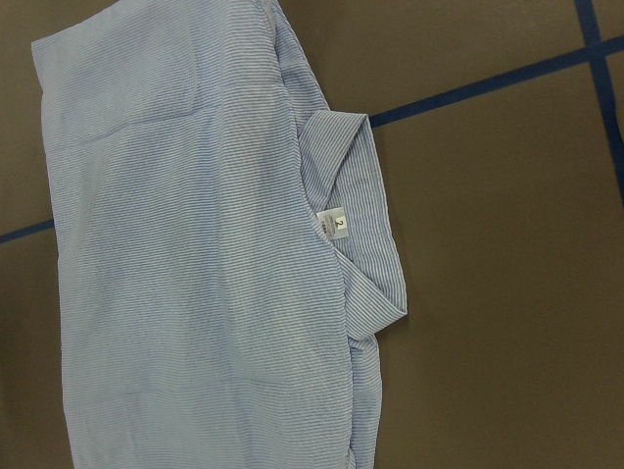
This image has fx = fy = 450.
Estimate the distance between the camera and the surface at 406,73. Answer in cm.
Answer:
35.7
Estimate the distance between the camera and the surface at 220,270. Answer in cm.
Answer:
42.2
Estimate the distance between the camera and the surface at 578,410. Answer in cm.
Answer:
31.5
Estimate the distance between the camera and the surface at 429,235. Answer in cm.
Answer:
35.5
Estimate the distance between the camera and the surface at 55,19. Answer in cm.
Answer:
52.0
